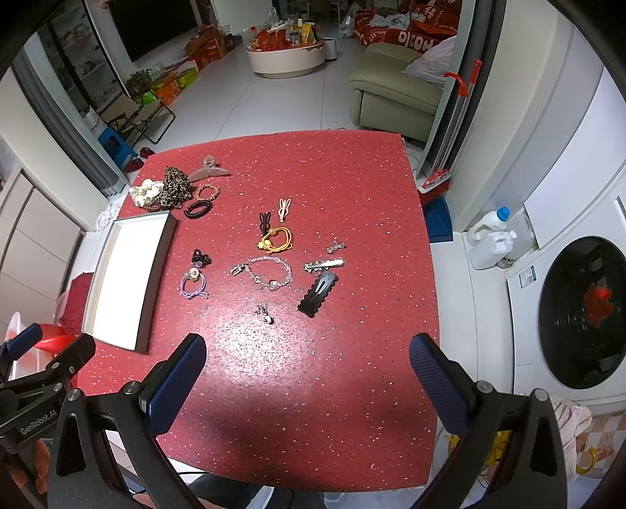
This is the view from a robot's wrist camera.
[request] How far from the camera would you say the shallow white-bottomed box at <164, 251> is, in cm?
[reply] 43.1 cm
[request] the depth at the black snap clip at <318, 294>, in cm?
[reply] 37.7 cm
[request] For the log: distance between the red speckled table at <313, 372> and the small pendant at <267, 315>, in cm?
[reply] 11.3 cm
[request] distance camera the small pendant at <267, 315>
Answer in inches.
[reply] 14.5 in
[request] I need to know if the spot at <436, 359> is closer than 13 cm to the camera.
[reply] yes
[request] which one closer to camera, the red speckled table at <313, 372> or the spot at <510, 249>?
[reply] the red speckled table at <313, 372>
